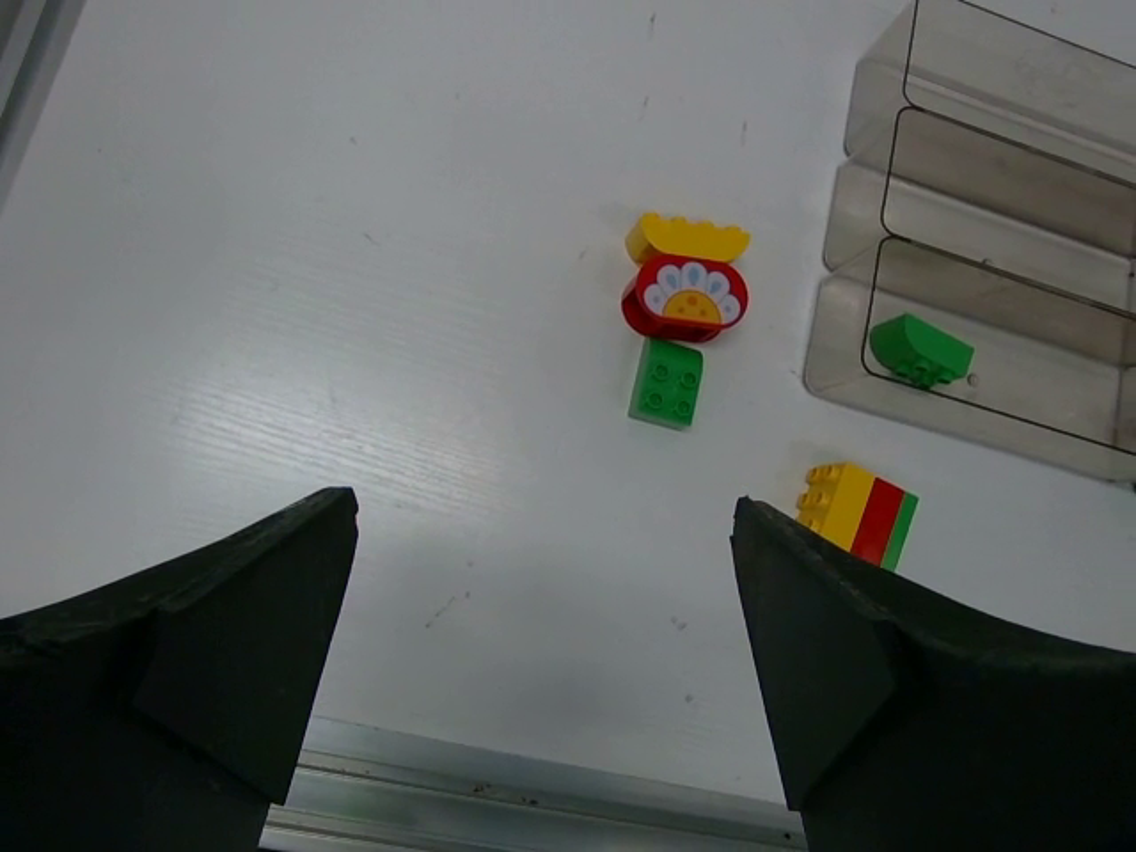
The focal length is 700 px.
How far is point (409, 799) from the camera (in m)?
0.348
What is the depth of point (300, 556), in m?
0.122
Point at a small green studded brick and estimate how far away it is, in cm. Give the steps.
Position in the image: (664, 398)
Endpoints: (658, 425), (676, 343)
Span in pixels = √((676 - 658)² + (425 - 343)²) = 84 px
True span ≈ 4.6 cm
Distance = focal length × true span / span in pixels = 700 × 4.6 / 84 = 38.3 cm
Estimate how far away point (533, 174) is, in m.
0.398
